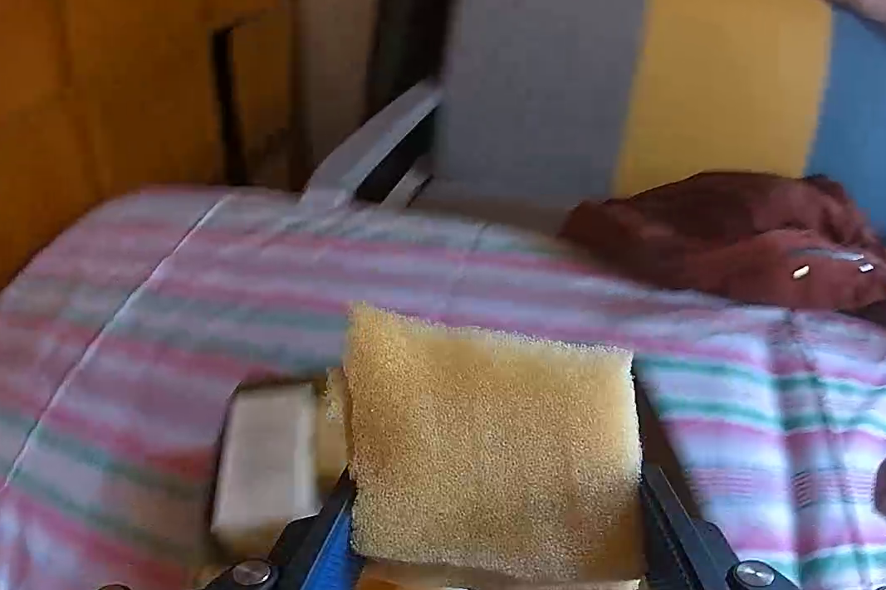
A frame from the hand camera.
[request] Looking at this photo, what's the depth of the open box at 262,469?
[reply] 25.7 centimeters.
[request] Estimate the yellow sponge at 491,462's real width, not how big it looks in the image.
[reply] 6.5 centimeters.
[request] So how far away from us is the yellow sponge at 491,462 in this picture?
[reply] 10.7 centimeters.
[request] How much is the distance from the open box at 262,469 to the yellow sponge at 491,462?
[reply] 20.5 centimeters.
